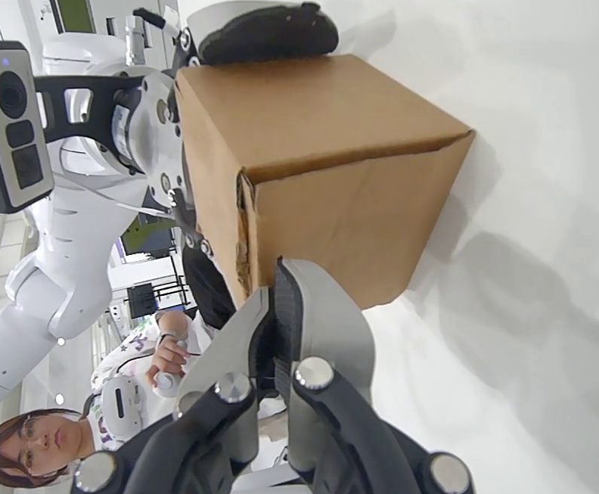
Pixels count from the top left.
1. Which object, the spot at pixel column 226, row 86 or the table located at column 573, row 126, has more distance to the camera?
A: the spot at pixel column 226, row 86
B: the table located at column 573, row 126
A
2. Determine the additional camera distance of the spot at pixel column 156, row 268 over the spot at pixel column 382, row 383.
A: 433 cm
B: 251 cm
A
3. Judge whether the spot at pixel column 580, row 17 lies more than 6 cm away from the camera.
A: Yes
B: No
A
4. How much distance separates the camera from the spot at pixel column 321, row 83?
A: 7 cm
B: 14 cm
B
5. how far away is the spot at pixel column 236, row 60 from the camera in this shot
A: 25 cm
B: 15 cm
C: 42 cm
B
